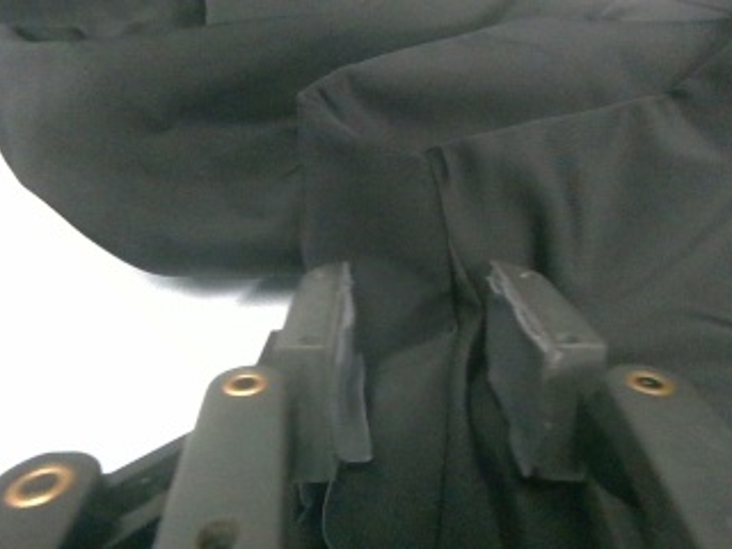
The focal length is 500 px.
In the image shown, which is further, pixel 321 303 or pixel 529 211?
pixel 529 211

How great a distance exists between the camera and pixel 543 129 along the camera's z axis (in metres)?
0.14

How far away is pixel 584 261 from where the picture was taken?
0.13 metres

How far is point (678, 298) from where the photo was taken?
126 mm

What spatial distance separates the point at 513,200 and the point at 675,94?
7.0 centimetres

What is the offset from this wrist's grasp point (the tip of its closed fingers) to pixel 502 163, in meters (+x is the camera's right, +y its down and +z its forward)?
(0.026, -0.037, 0.019)

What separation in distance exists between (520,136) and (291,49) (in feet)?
0.21

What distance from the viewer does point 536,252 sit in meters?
0.13

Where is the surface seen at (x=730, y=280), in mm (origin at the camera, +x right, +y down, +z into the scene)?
(96, 2, 129)

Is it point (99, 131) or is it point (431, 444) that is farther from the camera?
point (99, 131)

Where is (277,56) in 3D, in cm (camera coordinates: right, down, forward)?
(-2.3, -5.7, 13.0)

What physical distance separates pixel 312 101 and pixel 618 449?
0.331ft

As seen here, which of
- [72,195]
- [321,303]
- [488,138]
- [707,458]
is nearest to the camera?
[707,458]

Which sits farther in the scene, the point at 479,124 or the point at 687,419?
the point at 479,124

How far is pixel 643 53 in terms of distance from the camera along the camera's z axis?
155mm

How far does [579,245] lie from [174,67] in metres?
0.11

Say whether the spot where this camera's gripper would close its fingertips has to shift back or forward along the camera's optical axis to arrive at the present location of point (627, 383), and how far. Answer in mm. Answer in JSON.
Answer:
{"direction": "back", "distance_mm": 45}

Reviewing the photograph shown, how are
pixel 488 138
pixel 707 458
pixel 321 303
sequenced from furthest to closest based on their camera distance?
pixel 488 138
pixel 321 303
pixel 707 458

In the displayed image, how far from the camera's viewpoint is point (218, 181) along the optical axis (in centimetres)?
12.5

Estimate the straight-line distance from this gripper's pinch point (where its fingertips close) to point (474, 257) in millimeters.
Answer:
21

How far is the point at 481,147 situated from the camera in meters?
0.13

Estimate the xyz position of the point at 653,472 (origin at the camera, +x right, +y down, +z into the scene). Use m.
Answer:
(0.032, 0.022, 0.055)

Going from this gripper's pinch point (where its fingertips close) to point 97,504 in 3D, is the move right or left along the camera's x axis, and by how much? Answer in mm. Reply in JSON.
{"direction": "left", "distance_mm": 41}

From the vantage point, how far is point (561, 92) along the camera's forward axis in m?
0.14

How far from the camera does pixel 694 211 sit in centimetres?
13.7

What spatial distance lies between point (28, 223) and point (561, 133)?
0.446ft
